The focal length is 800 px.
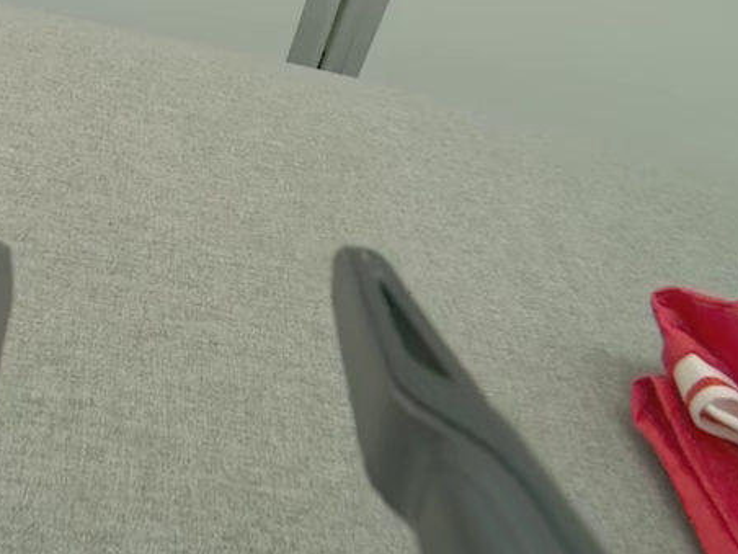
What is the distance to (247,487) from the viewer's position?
0.223 metres

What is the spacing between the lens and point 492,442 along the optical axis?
3.25 inches

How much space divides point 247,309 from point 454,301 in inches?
3.38

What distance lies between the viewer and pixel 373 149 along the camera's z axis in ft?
1.326

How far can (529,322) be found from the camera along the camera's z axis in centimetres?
32.8

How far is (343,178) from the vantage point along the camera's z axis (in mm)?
366

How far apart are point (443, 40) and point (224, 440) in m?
0.658

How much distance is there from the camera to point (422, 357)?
0.308 ft

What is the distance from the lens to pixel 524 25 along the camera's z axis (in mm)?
823

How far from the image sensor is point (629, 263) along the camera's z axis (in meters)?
0.395

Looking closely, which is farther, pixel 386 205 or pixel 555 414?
pixel 386 205

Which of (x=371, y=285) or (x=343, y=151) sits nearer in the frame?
(x=371, y=285)

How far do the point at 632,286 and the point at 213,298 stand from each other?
192mm

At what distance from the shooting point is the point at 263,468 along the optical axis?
230mm

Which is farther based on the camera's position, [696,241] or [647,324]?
[696,241]

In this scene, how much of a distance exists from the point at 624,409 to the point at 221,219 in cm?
15.6

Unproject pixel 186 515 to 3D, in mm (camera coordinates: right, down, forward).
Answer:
(-47, 63, 210)

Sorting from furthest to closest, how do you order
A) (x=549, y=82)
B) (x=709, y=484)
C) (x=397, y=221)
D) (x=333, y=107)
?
(x=549, y=82)
(x=333, y=107)
(x=397, y=221)
(x=709, y=484)

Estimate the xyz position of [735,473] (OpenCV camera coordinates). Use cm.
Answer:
(10.7, 5.8, 27.9)

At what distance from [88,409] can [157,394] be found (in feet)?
0.072

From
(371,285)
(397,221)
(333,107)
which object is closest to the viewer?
(371,285)

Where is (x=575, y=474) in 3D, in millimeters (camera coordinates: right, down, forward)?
(61, 60, 275)

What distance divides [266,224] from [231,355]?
7.6 cm
